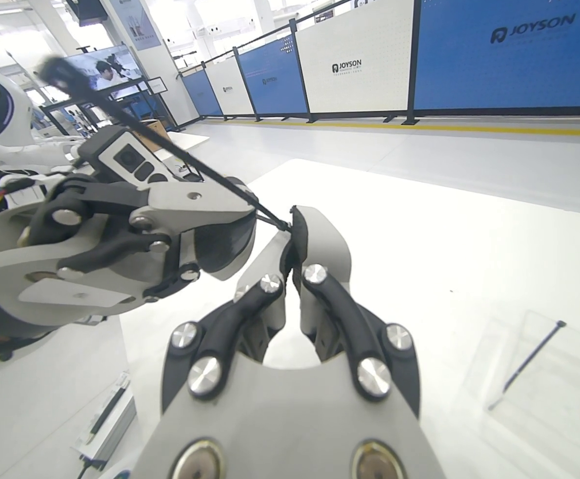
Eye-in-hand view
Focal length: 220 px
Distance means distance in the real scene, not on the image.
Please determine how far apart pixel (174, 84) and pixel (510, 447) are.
Looks like 529.6cm.
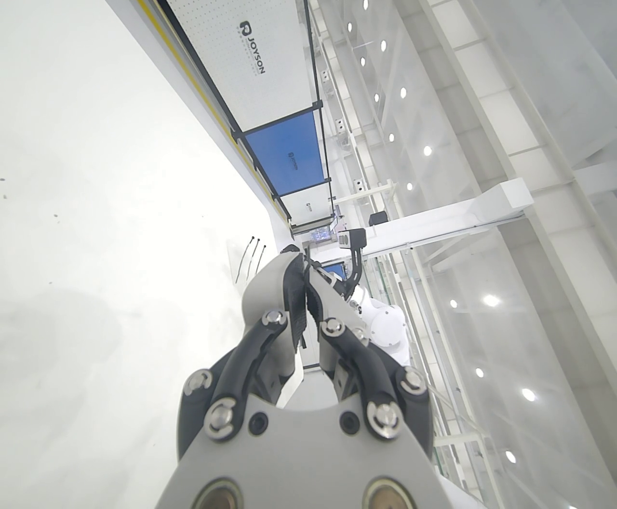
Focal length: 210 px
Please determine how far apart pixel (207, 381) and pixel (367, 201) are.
Looks like 505.3cm.
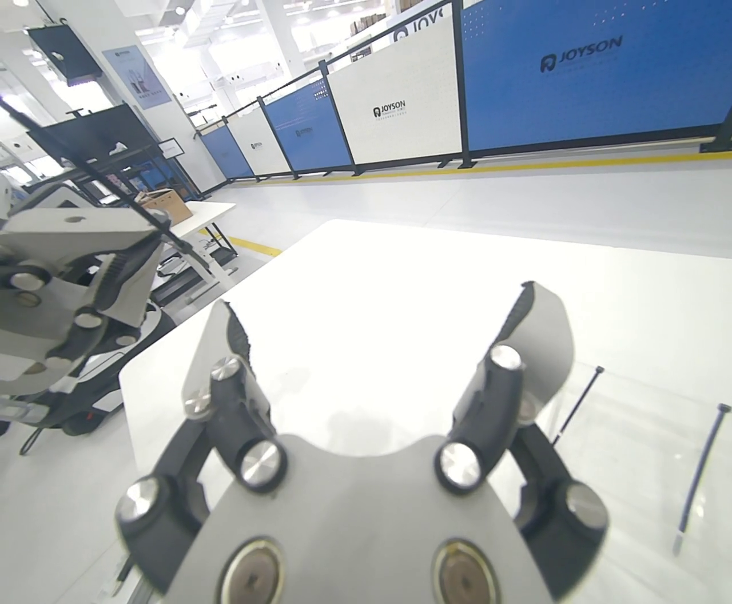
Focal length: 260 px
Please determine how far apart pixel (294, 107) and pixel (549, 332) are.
Looks like 347.1cm.
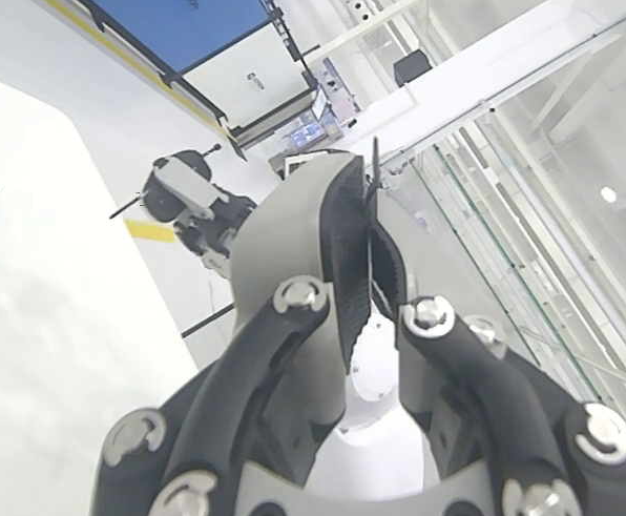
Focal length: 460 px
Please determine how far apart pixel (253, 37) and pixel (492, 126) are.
Looks like 318.4cm.
